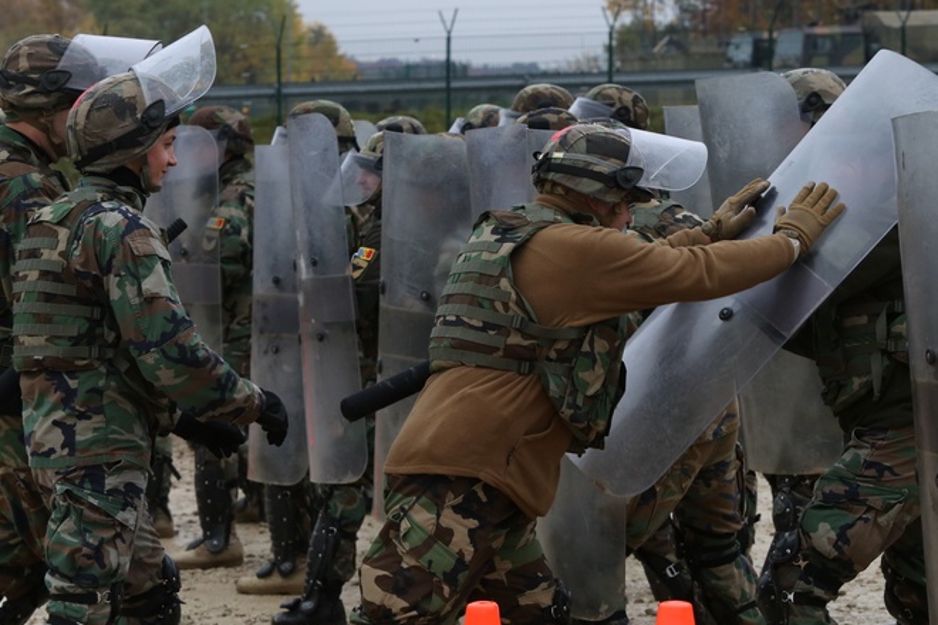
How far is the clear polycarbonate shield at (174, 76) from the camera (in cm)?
524.2
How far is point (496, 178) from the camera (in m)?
6.20
